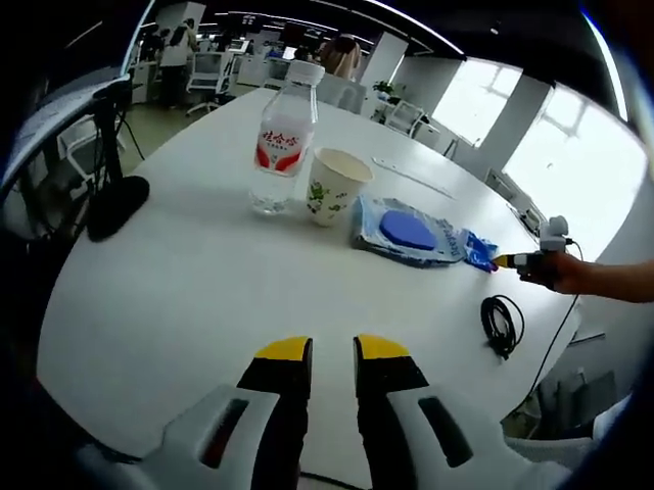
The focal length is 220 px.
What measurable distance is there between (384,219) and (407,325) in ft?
0.51

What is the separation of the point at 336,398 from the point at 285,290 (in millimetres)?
107

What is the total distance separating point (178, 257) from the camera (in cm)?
16.7

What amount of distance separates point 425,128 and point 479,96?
1384 millimetres

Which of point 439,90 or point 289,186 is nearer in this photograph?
point 289,186

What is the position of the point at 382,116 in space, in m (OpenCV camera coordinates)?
(0.791, -2.037, 2.993)

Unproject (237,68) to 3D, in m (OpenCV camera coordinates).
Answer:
(-2.192, -3.980, 3.345)

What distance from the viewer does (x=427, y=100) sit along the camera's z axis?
3.78 metres

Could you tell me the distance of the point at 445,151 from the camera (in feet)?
10.39

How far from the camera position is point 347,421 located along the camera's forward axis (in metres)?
0.13

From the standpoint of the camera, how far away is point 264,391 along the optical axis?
6.5 cm

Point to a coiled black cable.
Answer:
(501, 325)

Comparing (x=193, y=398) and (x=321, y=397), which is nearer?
(x=193, y=398)

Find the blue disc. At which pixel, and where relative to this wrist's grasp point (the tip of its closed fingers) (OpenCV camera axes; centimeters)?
(404,230), offset (10.8, -7.0, 18.6)

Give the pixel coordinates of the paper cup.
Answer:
[335, 184]

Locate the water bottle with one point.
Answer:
[283, 138]

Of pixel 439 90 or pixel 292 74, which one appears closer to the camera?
pixel 292 74

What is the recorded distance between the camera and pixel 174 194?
0.697 feet

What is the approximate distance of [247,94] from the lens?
2.091 ft

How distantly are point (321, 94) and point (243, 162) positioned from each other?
876 millimetres

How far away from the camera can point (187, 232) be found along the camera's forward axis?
0.621 ft
